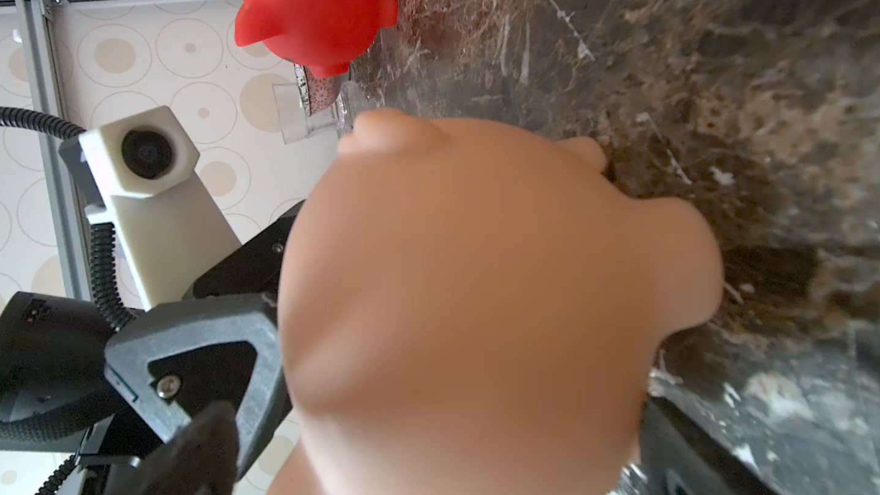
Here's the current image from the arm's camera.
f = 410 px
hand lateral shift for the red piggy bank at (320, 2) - 3 in left
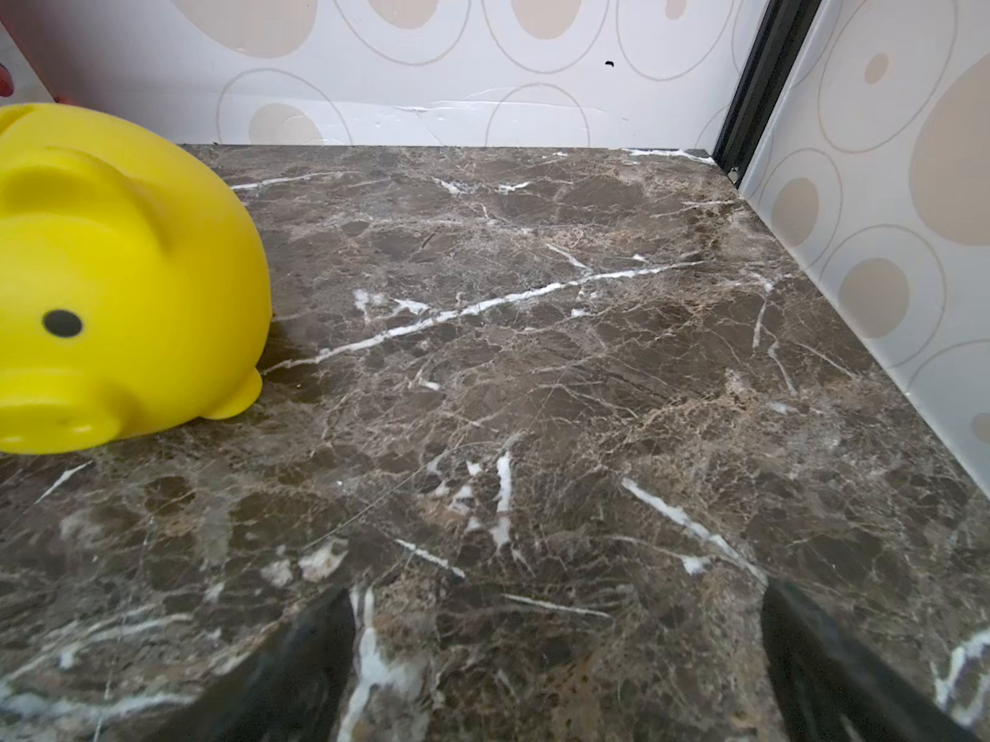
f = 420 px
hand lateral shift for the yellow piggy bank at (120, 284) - 5 in left
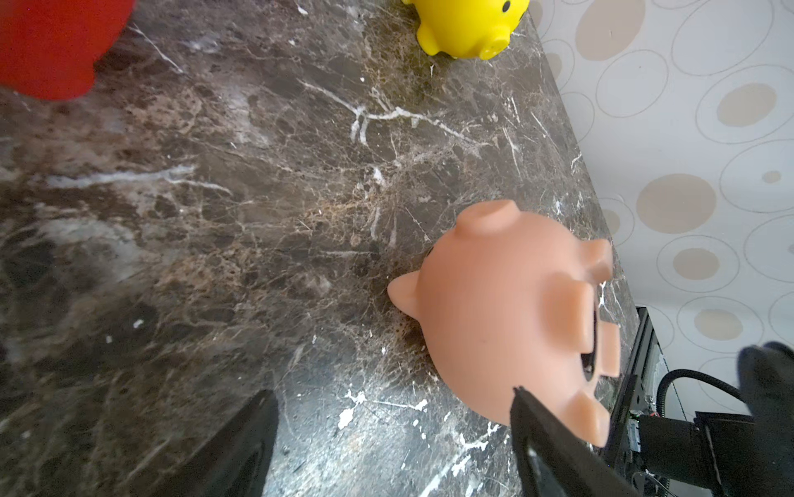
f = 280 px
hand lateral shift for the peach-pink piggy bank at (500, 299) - 2 in right
